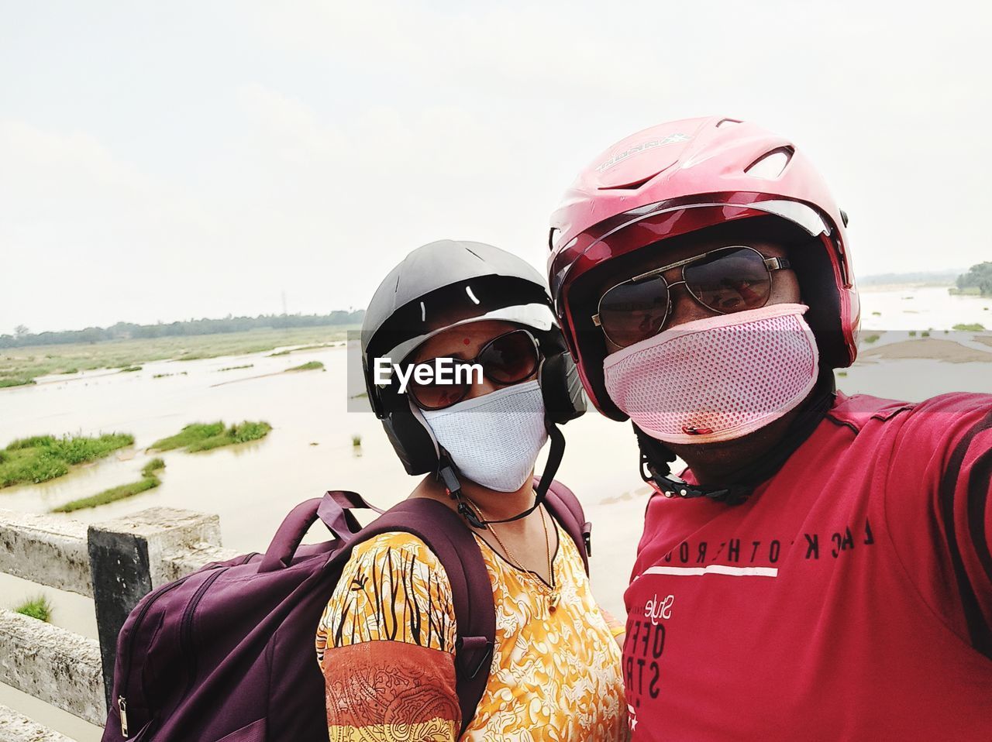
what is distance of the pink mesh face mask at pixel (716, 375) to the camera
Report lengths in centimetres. 57.2
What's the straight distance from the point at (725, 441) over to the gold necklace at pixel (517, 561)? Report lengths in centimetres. 27.5
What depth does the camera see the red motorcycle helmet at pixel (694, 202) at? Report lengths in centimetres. 60.3
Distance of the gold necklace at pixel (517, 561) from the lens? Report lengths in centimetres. 76.0
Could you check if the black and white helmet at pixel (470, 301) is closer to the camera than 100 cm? Yes
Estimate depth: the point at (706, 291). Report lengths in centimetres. 58.6
